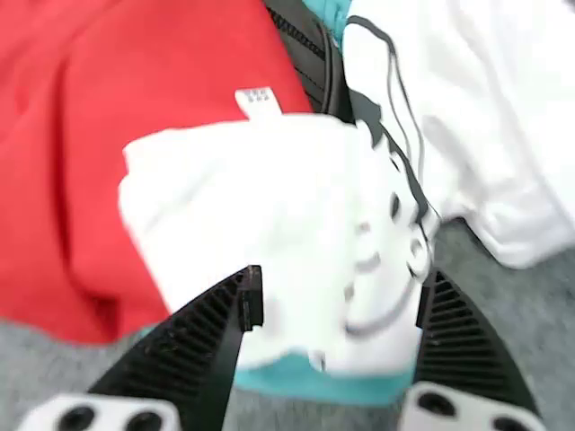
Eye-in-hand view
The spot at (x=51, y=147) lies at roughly 19 cm from the camera.
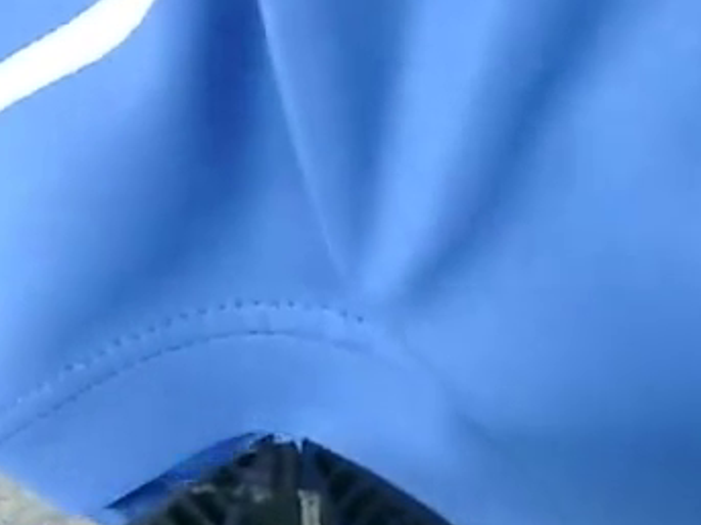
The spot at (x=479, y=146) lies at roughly 12 cm from the camera.
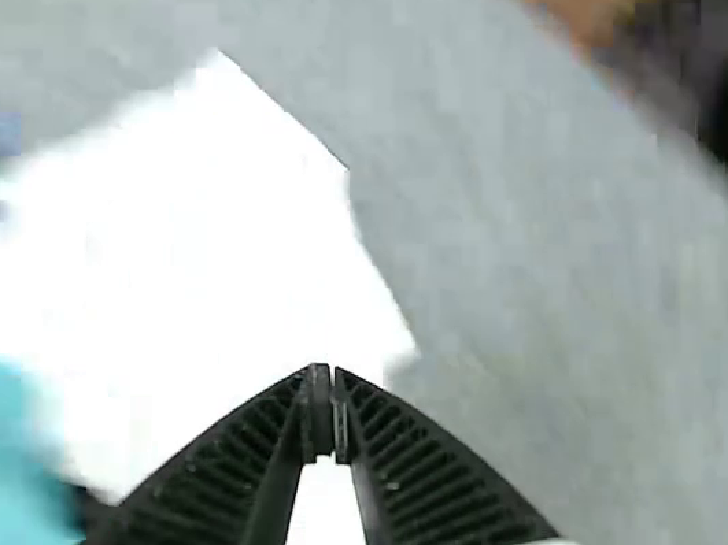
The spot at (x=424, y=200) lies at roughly 30 cm from the camera.
